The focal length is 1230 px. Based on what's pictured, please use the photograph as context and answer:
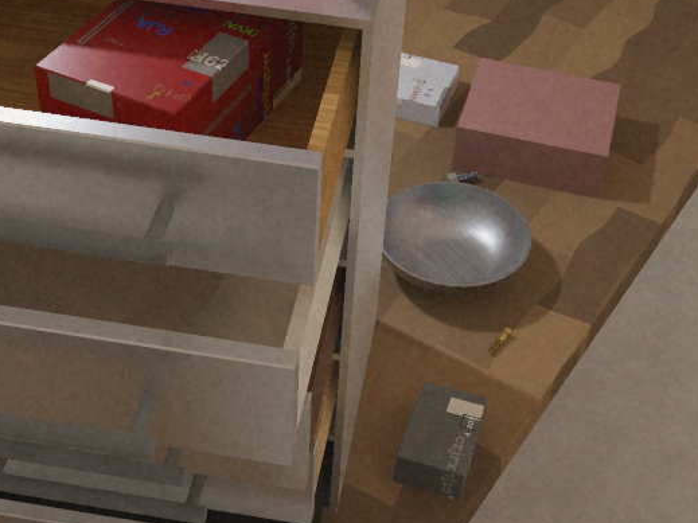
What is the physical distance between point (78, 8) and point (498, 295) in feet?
1.57

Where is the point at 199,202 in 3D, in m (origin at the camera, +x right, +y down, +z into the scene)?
(-0.068, -0.027, 0.562)

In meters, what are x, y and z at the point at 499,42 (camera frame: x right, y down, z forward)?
(0.168, -0.245, 1.367)

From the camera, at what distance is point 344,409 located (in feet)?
2.69

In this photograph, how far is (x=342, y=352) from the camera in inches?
30.71

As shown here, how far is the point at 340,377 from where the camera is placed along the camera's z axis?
2.611 ft

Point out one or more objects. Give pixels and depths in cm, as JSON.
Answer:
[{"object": "box", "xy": [440, 440], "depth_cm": 91.2}, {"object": "bowl", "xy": [453, 238], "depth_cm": 111.8}]

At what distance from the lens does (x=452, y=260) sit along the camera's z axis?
109.7 centimetres

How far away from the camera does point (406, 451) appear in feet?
2.96

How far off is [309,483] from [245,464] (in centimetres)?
7.2

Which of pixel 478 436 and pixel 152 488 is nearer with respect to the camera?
pixel 152 488

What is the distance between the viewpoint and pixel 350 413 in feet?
2.90

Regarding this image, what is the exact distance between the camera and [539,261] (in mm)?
1108

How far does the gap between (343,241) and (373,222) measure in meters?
0.09

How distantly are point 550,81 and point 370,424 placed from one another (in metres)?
0.45

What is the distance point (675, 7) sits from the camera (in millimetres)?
1442
